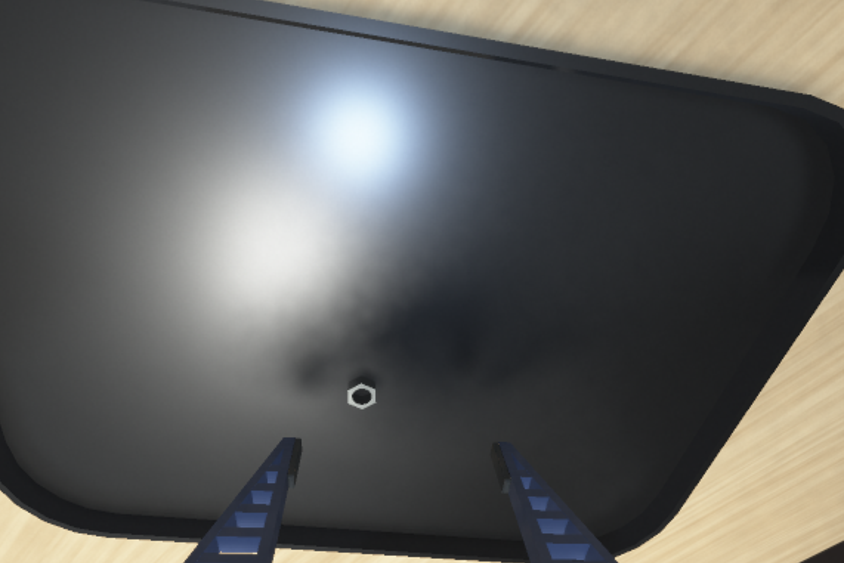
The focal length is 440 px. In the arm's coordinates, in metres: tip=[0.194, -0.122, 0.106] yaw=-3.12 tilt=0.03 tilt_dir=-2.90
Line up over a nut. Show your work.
Nut: at (361, 399)
Going straight down, the gripper lands at: (391, 402)
Offset right in the picture ≈ -0.011 m
Offset up in the picture ≈ 0.002 m
Picture right, in the arm's axes = (cos(yaw), sin(yaw)) = (cos(-3.12), sin(-3.12)) = (-1.000, -0.022)
Picture up, in the arm's axes = (-sin(yaw), cos(yaw)) = (0.022, -1.000)
Move = offset right × picture right + offset up × picture up = -0.011 × (-1.000, -0.022) + 0.002 × (0.022, -1.000) = (0.011, -0.002) m
New position = tip + move = (0.194, -0.122) + (0.011, -0.002) = (0.205, -0.124) m
Length of the move = √(0.011² + (-0.002)²) = 0.011 m
Lined up before the move (within 0.02 m)? 0.011 < 0.02, so yes
